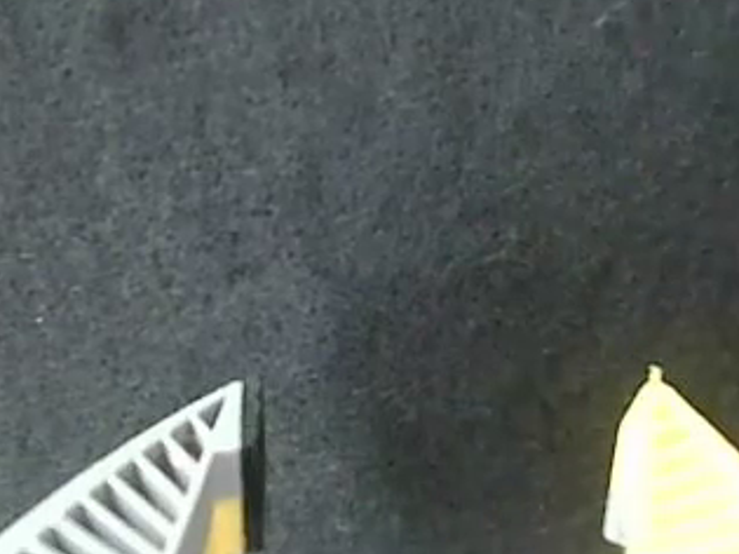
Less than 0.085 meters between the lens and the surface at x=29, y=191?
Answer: no
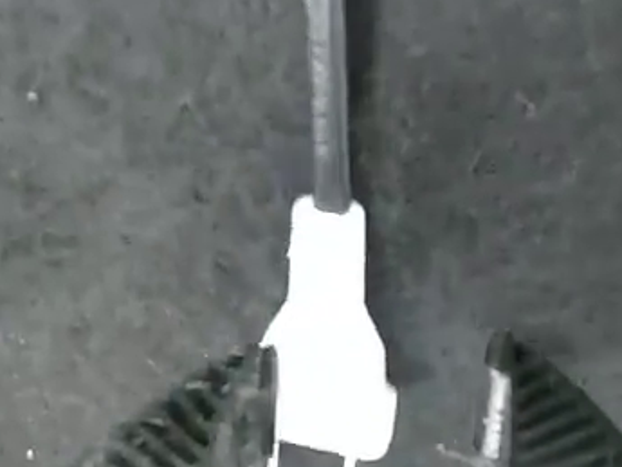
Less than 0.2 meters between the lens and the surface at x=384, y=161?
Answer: yes
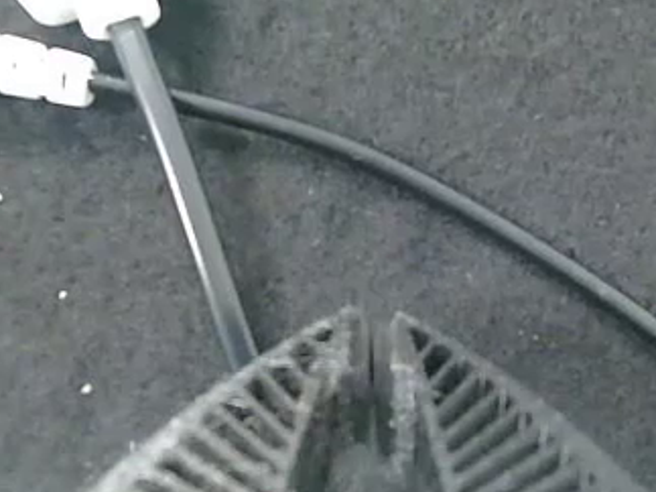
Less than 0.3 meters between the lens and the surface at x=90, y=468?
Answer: yes
